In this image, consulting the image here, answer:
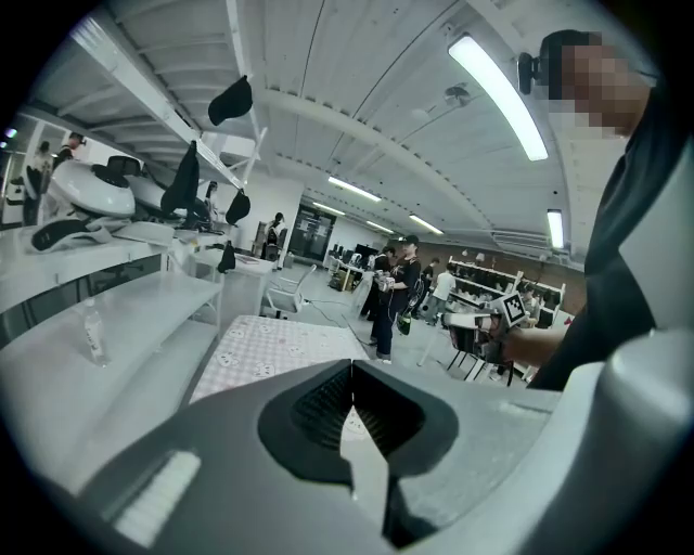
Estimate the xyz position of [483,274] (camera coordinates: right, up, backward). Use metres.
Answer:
(3.255, 0.067, -3.380)

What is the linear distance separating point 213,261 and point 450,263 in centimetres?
509.1

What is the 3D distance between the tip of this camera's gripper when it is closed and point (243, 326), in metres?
0.861

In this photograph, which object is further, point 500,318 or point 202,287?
point 202,287

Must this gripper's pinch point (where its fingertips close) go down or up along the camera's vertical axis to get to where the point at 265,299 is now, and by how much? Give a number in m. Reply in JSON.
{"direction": "down", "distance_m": 0.177}

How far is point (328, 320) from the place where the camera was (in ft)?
8.628

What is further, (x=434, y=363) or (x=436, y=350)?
(x=436, y=350)

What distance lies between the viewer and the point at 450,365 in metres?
2.048

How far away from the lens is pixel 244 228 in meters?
4.132

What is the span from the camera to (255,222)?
4205 millimetres

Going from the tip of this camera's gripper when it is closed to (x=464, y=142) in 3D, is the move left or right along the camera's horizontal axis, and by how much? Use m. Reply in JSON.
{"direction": "right", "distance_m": 1.378}

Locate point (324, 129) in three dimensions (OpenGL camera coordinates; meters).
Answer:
(-0.399, 2.305, -2.014)

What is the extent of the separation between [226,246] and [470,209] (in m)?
3.907

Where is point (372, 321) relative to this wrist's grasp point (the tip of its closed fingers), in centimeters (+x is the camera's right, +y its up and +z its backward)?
(42.5, -81.3, -302.9)

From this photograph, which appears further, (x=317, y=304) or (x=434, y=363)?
(x=317, y=304)

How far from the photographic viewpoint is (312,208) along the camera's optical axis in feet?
14.823

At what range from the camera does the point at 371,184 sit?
11.839 feet

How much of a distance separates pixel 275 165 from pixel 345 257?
3139 mm

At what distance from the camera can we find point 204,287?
3.362 ft

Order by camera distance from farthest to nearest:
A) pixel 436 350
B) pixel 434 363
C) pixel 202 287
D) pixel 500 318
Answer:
pixel 436 350 > pixel 434 363 > pixel 202 287 > pixel 500 318

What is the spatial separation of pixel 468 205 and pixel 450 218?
3.614ft

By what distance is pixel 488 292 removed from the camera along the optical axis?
317.3 cm

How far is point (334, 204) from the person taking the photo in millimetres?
4530

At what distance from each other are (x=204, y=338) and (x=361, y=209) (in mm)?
4693

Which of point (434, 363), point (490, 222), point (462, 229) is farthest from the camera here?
point (462, 229)

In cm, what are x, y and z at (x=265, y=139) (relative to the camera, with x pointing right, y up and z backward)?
(-155.8, 253.2, -225.7)

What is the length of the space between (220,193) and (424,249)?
21.097ft
